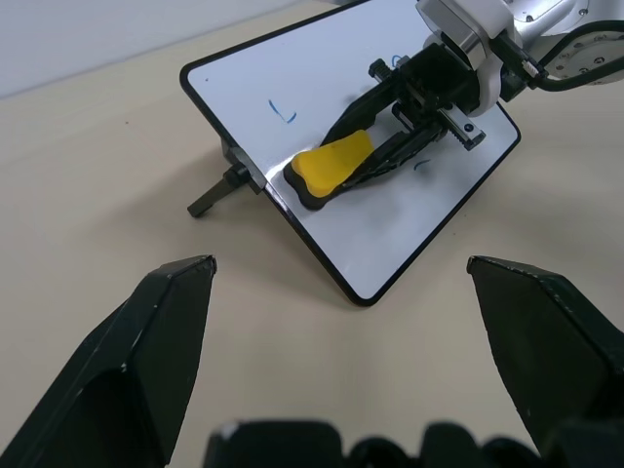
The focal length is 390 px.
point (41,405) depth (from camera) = 5.6 centimetres
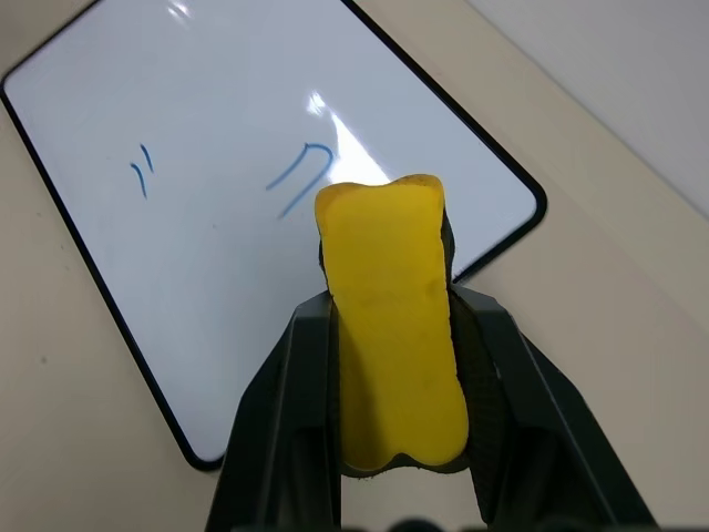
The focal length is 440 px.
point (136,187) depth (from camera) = 26.0 centimetres
